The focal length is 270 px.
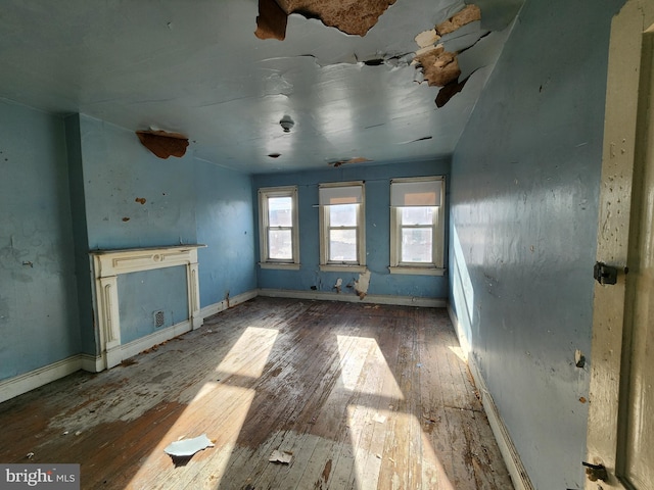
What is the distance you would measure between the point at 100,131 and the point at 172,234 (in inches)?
50.5

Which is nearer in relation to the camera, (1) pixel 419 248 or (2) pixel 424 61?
(2) pixel 424 61

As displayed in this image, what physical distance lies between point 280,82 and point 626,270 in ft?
6.91

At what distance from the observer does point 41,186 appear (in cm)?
240

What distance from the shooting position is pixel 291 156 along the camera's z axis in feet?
13.3

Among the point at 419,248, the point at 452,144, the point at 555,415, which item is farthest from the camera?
the point at 419,248

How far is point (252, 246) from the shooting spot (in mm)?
5414

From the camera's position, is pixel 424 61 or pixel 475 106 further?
pixel 475 106

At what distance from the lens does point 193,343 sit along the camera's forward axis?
325 centimetres

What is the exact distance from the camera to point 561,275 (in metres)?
1.00

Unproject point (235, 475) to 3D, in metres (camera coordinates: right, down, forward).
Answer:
(-0.51, 1.28, 1.50)

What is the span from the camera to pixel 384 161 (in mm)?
4492

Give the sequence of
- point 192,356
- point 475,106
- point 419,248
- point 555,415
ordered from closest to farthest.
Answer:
point 555,415 → point 475,106 → point 192,356 → point 419,248

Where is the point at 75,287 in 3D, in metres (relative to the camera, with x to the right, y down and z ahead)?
(-2.45, 0.41, 2.63)

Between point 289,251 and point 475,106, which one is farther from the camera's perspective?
point 289,251

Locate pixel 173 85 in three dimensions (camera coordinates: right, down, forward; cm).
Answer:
(-113, -118, 200)

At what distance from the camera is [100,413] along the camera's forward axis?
2.02 m

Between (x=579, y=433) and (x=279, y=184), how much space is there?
502 centimetres

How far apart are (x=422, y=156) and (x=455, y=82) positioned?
7.54 feet

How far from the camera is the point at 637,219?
1.72 ft

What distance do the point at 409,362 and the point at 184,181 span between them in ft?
11.5

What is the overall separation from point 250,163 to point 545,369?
4.38 metres

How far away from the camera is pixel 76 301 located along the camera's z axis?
8.67 ft
